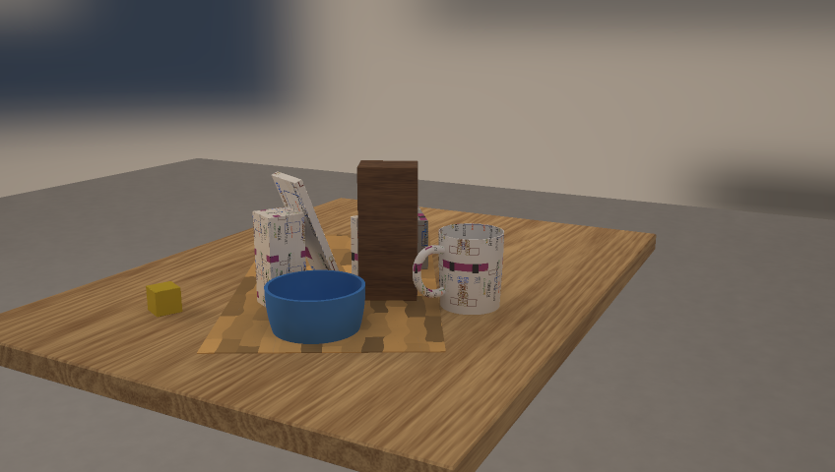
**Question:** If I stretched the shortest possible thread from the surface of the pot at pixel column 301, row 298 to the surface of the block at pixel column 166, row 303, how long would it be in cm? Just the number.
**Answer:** 11.9

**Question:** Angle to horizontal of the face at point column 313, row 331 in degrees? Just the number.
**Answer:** 79

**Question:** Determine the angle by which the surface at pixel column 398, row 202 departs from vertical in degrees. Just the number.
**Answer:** 0

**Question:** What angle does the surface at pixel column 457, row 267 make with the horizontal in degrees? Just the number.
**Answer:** 88

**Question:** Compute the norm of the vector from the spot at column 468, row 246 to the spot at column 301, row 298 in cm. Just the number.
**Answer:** 20.6

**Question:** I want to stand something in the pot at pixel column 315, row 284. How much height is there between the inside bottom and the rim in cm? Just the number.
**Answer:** 4.5

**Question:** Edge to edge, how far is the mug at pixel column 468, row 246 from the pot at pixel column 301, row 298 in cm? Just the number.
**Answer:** 6.0

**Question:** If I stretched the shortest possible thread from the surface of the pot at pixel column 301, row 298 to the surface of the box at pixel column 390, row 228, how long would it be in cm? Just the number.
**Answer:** 4.3

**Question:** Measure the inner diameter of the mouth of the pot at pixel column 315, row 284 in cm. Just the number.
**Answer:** 10.4

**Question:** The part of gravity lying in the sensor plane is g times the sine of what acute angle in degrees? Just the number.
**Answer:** 75

